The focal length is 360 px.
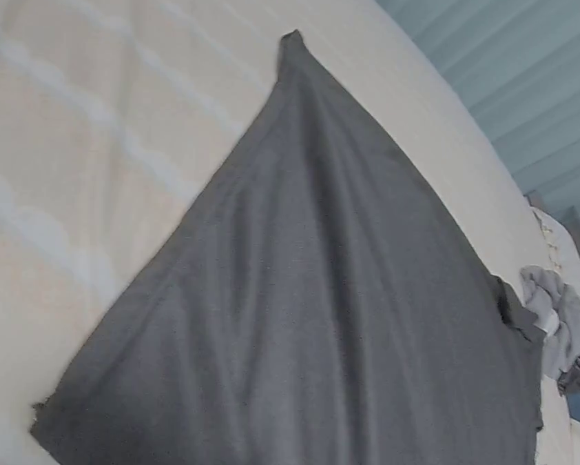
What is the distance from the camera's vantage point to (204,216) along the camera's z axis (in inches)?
7.17

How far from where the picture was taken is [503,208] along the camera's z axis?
2.749 feet

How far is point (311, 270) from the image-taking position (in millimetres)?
218

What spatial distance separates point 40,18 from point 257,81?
17.0 cm

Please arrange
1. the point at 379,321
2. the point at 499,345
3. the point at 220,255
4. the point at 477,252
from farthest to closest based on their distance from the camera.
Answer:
the point at 477,252 > the point at 499,345 > the point at 379,321 > the point at 220,255

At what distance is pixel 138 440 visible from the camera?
0.107 metres

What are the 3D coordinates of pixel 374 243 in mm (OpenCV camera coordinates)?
(66, 8, 287)

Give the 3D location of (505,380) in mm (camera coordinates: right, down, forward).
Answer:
(256, 153, 371)

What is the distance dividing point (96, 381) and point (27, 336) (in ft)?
0.104

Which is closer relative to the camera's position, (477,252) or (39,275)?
(39,275)

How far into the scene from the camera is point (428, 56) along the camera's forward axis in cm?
152.1

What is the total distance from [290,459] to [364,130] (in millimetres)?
323

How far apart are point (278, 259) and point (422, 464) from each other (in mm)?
170

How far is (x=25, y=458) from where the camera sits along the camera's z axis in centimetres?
8.3

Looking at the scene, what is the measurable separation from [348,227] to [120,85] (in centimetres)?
17.8

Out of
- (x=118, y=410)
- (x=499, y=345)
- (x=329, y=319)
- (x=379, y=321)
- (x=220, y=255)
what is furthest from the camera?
(x=499, y=345)

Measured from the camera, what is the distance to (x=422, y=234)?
1.197 feet

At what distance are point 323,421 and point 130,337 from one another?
0.109m

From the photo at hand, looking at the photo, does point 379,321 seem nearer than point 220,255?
No

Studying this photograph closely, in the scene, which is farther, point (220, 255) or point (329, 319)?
point (329, 319)

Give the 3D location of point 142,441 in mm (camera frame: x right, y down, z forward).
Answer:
(-52, 76, 108)

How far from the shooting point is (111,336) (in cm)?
12.3

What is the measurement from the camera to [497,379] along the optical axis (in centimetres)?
35.5
